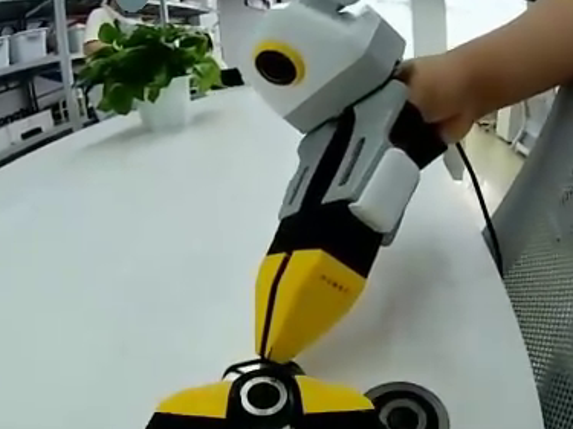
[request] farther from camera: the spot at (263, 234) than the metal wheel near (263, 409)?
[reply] Yes
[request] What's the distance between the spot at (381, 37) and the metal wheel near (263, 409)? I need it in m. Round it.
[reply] Around 0.17 m
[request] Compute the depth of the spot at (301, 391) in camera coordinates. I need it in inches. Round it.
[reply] Around 4 in
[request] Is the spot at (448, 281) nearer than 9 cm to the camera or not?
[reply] No
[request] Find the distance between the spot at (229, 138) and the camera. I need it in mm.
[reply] Around 588 mm
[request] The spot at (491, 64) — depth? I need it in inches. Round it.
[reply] Around 7 in
